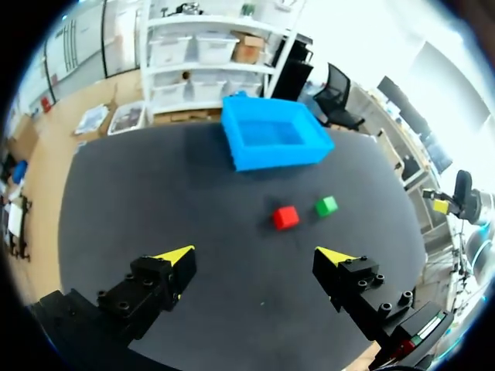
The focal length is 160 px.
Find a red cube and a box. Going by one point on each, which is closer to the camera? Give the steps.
Red cube: at (285, 217), depth ≈ 26.5 cm
Box: at (272, 139), depth ≈ 39.0 cm
Depths: 26.5 < 39.0
Answer: red cube
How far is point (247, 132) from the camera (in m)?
0.376
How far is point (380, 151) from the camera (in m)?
0.607
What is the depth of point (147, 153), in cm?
27.5
